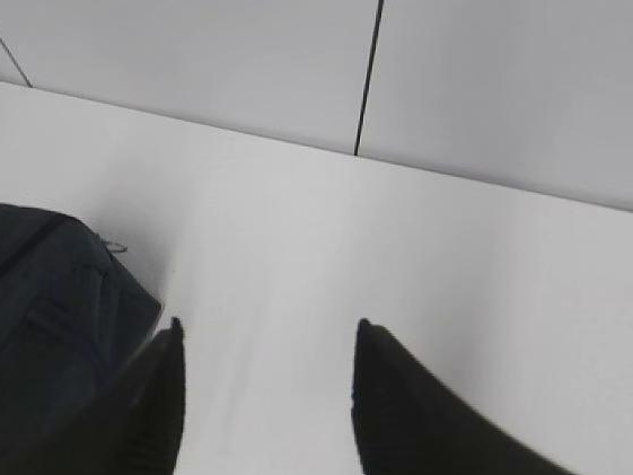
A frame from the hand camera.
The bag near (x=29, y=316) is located 30.9cm from the end effector's fingertips.
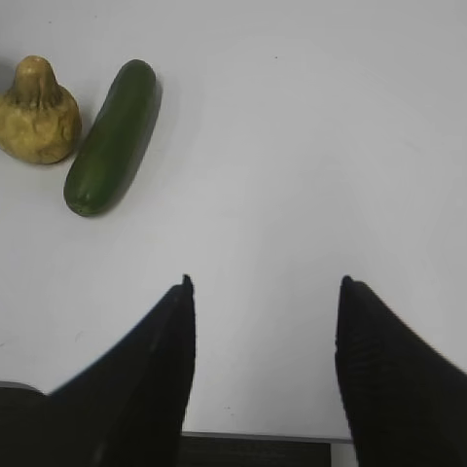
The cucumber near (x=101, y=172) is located 29.4cm from the end effector's fingertips.
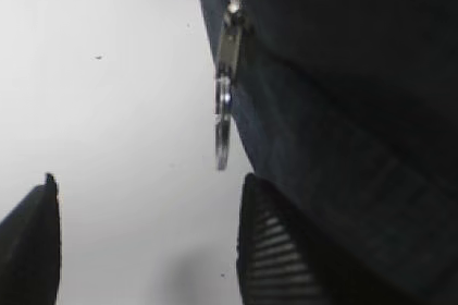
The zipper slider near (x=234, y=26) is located 4.6cm from the end effector's fingertips.
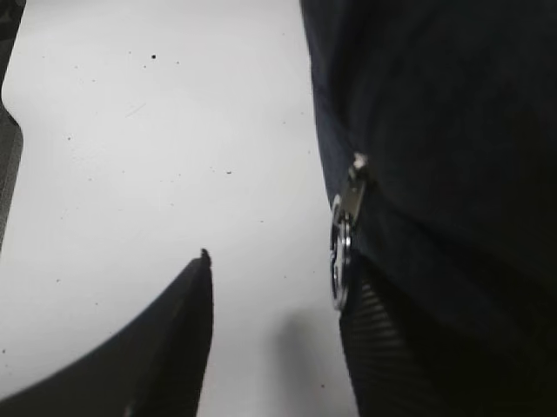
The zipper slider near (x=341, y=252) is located 2.2cm from the end effector's fingertips.
